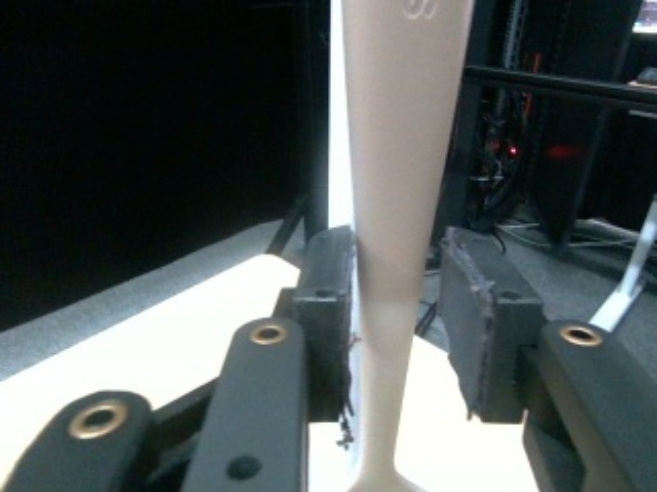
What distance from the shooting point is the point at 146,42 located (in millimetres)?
1140

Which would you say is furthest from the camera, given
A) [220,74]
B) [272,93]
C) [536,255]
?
[536,255]

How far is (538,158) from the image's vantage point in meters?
1.80

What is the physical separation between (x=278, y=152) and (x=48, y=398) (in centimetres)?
118.7

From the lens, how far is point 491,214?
1.80 m

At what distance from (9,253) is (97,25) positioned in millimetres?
575

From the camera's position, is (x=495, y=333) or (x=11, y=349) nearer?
(x=495, y=333)

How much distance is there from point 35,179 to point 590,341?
125.4 centimetres

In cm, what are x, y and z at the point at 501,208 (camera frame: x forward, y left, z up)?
(184.4, -73.4, 16.0)

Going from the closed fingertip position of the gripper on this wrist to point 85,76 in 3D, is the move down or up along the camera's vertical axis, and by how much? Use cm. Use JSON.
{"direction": "up", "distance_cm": 40.4}

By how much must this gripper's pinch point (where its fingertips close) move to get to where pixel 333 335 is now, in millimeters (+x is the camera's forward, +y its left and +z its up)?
(-37, 14, -8)

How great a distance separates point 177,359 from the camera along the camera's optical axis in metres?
0.50

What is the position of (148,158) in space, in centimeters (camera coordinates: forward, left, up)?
(123.6, 48.5, 23.7)

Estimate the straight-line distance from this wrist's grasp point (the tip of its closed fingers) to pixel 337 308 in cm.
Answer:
4.1

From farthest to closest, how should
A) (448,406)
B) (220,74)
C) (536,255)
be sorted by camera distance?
1. (536,255)
2. (220,74)
3. (448,406)

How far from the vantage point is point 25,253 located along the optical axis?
111.5 centimetres

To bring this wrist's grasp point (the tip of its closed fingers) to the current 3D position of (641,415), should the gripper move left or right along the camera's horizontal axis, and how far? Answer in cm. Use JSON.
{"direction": "right", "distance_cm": 2.2}

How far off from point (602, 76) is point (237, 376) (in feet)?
4.95

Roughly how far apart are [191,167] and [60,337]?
0.67 meters

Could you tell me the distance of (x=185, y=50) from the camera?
47.70 inches

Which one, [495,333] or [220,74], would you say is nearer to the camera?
[495,333]

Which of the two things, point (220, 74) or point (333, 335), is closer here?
point (333, 335)

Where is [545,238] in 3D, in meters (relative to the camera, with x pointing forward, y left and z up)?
(1.781, -0.890, 0.029)

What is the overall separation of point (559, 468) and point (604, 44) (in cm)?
151.7

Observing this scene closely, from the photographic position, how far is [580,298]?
1.45 m

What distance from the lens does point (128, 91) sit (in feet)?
3.75

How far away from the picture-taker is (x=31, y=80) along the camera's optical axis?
1.01 m
